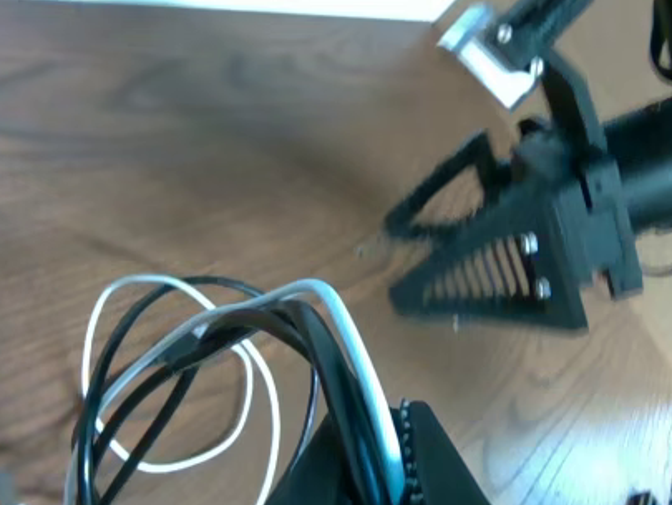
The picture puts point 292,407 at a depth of 41.5 cm.
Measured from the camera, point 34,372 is 32.4 cm away.
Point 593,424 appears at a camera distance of 66.2 cm.
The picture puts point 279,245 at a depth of 48.6 cm.
